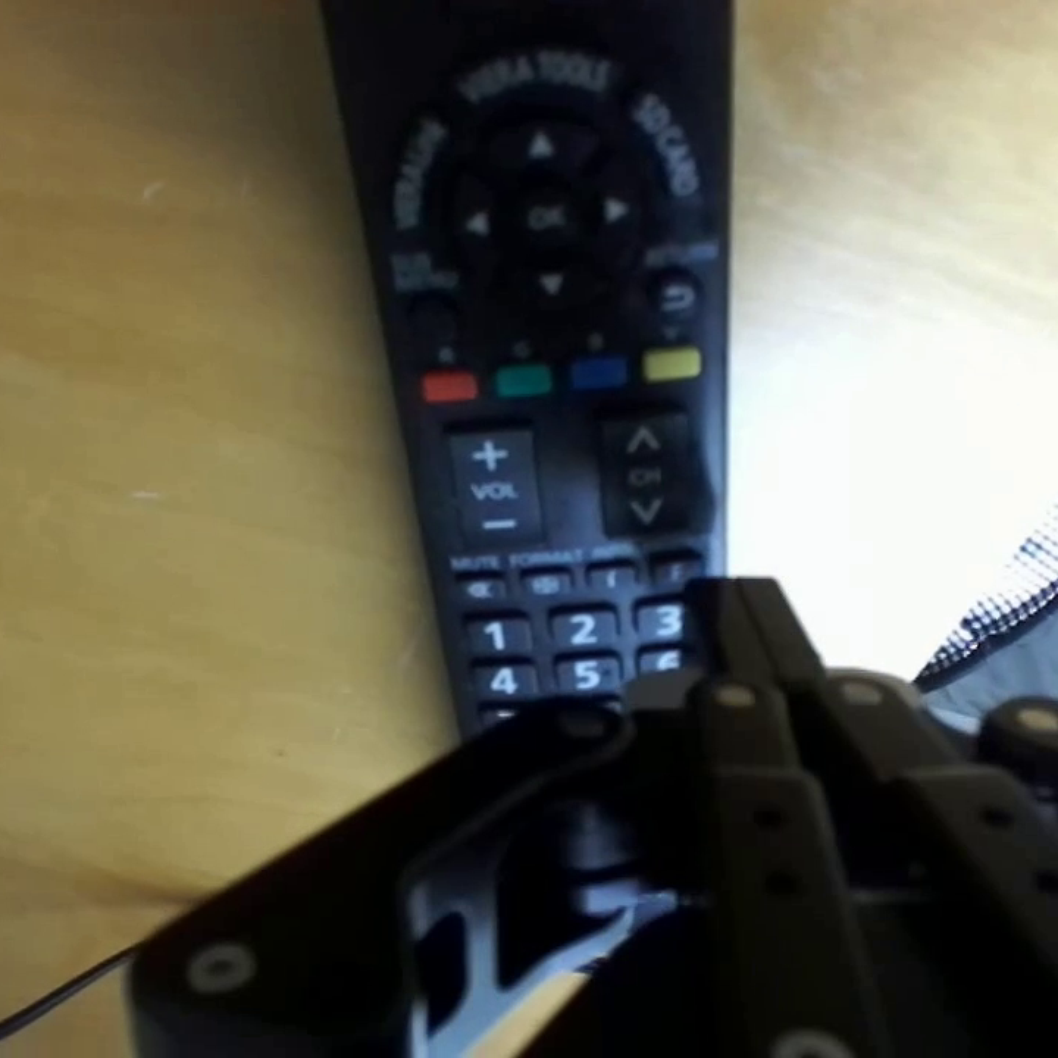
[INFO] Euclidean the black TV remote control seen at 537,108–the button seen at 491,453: 5 cm
